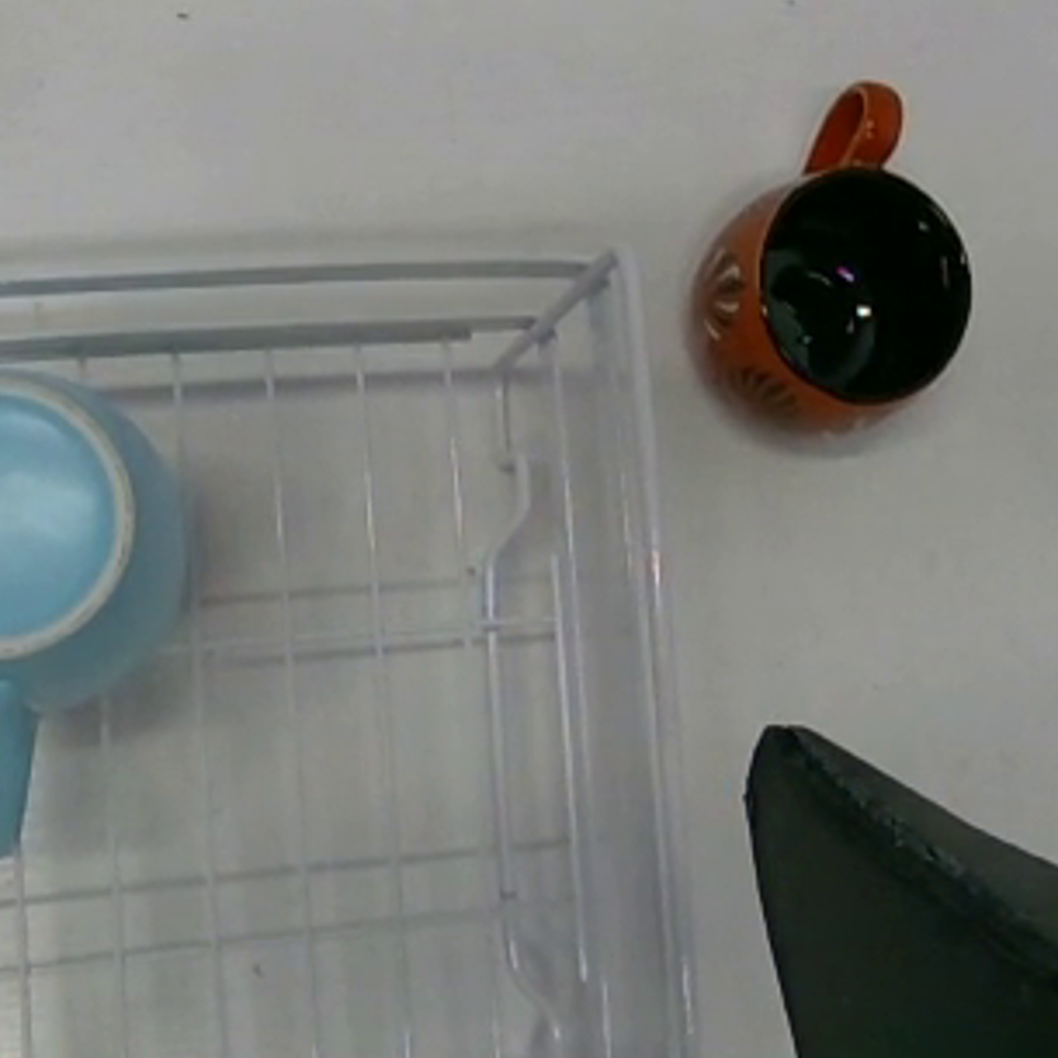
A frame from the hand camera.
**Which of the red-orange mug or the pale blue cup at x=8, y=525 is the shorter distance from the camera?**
Of the two, the red-orange mug and the pale blue cup at x=8, y=525, the one nearest the camera is the pale blue cup.

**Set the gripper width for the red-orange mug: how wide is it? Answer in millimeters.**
In reality, the red-orange mug is 78 mm wide.

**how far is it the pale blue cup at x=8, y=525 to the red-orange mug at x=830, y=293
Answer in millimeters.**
The 3D distance between the pale blue cup at x=8, y=525 and the red-orange mug at x=830, y=293 comes to 299 mm.

